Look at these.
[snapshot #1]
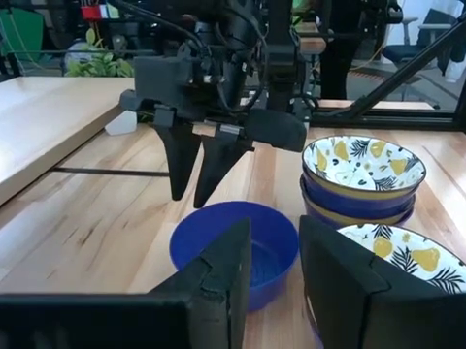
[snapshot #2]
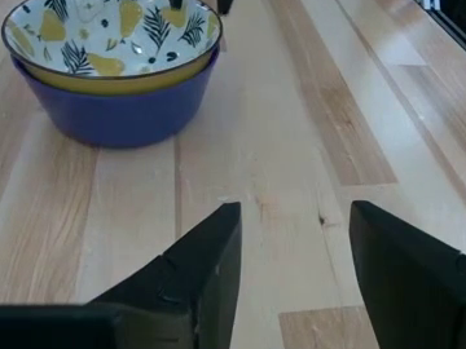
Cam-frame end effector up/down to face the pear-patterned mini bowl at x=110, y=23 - Up.
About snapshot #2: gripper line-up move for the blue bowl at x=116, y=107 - 0.09 m to the left; 0.00 m up.
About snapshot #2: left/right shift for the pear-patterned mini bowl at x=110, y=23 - 0.11 m to the left.
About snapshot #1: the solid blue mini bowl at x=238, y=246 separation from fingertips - 0.03 m.
